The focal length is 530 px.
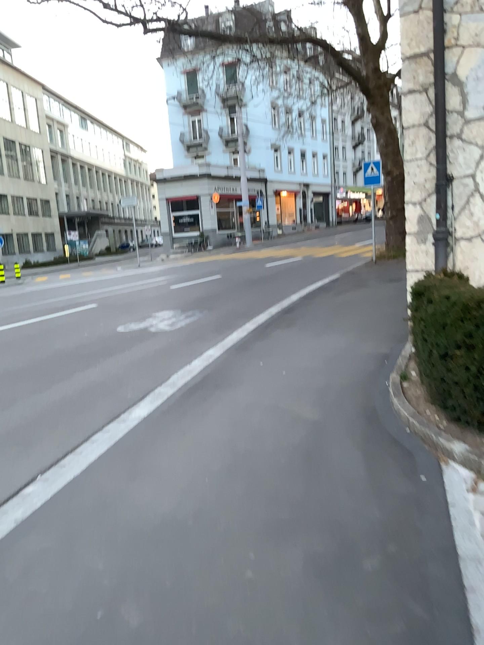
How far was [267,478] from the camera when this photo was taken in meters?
3.27

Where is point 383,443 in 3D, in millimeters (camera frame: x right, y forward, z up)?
(945, 3545, -851)

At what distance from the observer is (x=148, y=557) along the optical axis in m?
2.62

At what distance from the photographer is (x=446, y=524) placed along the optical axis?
257 cm

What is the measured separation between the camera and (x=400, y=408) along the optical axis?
3910 mm

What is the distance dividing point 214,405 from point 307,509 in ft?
6.61

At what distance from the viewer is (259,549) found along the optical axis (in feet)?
8.41

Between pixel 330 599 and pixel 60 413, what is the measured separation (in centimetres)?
346

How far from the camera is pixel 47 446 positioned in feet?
14.4

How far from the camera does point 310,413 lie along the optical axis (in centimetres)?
428

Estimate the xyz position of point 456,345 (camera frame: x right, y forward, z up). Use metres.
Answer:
(1.33, 3.30, -0.18)

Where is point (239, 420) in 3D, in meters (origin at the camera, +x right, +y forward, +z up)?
(-0.01, 4.32, -0.85)

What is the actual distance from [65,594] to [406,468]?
1956 mm

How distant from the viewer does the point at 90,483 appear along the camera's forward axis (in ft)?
11.6

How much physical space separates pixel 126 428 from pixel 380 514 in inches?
98.7

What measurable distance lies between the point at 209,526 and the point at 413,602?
3.67 feet

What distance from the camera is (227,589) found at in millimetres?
2303
